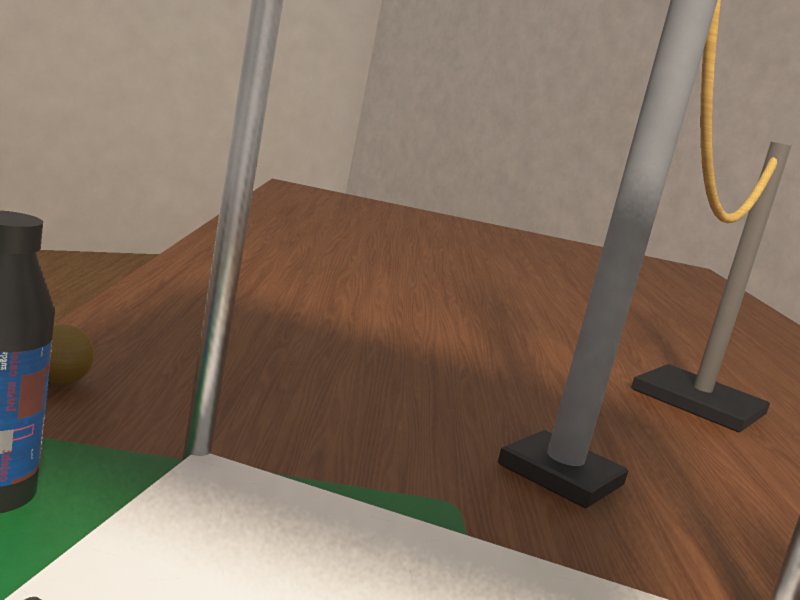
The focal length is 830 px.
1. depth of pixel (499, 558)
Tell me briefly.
The distance from the camera to pixel (499, 558) is 0.443 m.
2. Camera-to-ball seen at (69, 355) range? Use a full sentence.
The z-distance from the camera to the ball seen at (69, 355) is 0.536 m.
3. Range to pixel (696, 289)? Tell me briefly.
The camera depth at pixel (696, 289) is 1.442 m.
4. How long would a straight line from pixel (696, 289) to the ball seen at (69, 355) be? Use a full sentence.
Going straight from pixel (696, 289) to the ball seen at (69, 355) covers 1.166 m.
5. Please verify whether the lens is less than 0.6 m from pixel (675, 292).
no
